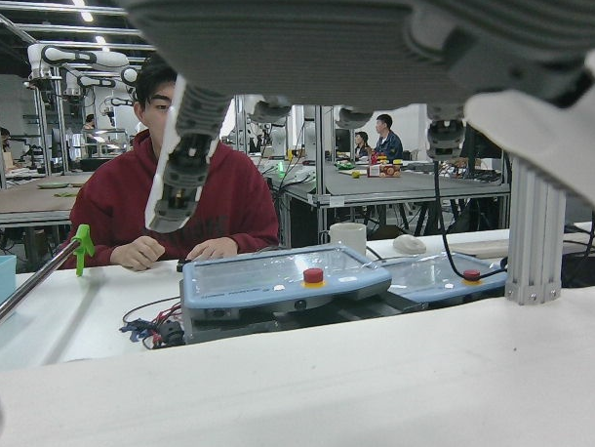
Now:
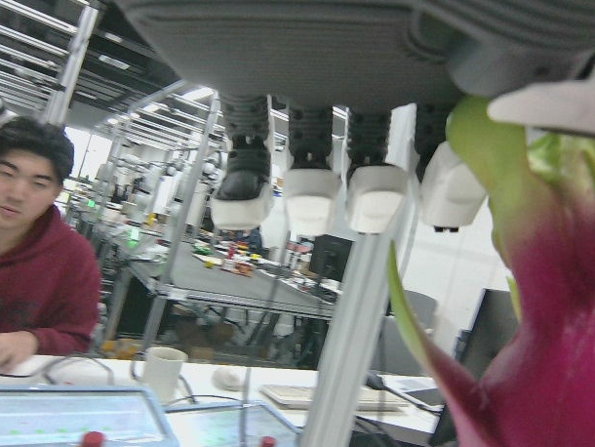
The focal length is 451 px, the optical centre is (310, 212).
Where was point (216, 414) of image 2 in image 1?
[410, 265]
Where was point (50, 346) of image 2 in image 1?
[247, 246]
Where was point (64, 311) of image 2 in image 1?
[249, 219]
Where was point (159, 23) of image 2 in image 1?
on the gripper
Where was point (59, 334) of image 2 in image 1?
[252, 237]
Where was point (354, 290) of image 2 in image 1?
hidden
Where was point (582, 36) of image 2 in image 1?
on the gripper
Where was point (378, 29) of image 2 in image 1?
on the gripper
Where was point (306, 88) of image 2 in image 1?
on the gripper
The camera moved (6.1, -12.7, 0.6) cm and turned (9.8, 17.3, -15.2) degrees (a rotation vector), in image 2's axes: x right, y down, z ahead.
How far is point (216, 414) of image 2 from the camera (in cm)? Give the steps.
Same point in image 1: (410, 265)
Lens distortion: small
Corrected for the turn = (410, 265) rotated by (-9.8, -17.3, 15.2) degrees = (246, 351)
Disparity in y = 351 - 414 = -63 px
Pixels from centre = 351 - 212 = 139 px
Depth = (focal length * move down - pixels from centre * move ahead) / disparity = (451 * (-12.7) - 139 * 0.6) / (-63) = (-5727.7 - 83.4) / (-63) = -5811.1 / (-63) = 92.2 cm
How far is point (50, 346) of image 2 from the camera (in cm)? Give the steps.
Same point in image 1: (247, 246)
Lens distortion: small
Corrected for the turn = (247, 246) rotated by (-9.8, -17.3, 15.2) degrees = (76, 293)
Disparity in y = 293 - 346 = -53 px
Pixels from centre = 293 - 212 = 81 px
Depth = (focal length * move down - pixels from centre * move ahead) / disparity = (451 * (-12.7) - 81 * 0.6) / (-53) = (-5727.7 - 48.6) / (-53) = -5776.3 / (-53) = 109.0 cm
